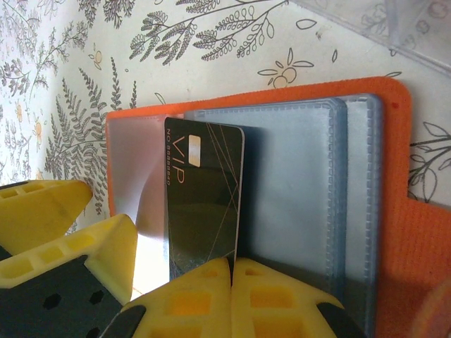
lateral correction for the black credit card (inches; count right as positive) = -0.4
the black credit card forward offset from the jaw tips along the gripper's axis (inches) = 0.8
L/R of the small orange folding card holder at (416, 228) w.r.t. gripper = right
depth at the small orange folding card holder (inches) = 2.7
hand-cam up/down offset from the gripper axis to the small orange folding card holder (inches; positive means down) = -1.2
